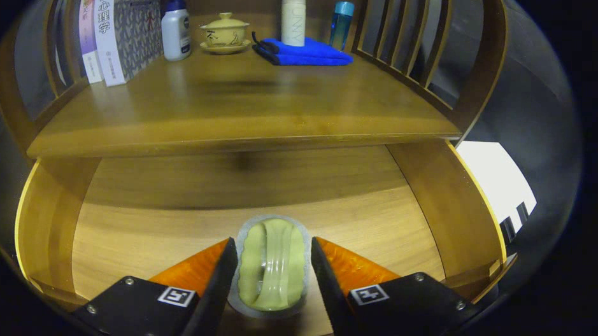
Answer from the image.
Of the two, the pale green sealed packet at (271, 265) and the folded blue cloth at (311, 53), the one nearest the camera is the pale green sealed packet.
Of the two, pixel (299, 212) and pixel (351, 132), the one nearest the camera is pixel (351, 132).
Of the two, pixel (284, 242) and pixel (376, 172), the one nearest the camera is pixel (284, 242).
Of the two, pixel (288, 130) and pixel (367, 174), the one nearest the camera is pixel (288, 130).
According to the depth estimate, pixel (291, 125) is 165 mm from the camera.
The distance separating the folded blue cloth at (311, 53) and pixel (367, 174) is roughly 222 mm.
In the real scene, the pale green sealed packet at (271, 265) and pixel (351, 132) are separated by 140 mm, point to point.
